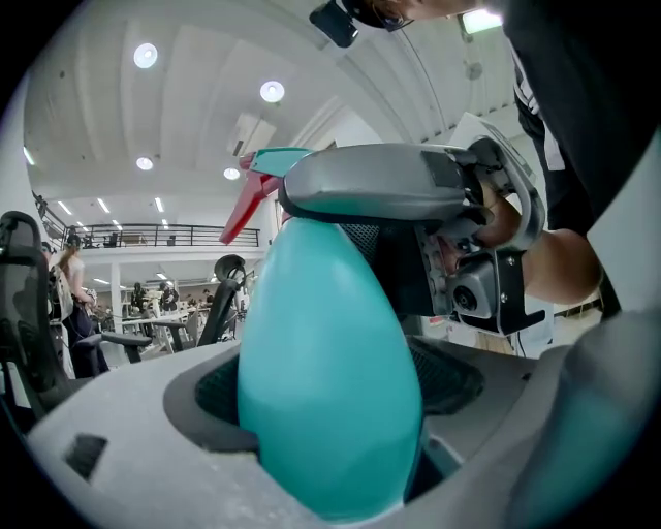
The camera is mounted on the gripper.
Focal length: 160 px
What's the camera's distance to the spot at pixel (x=374, y=251)? Measure in centimetres. A rough figure will do.

12 cm

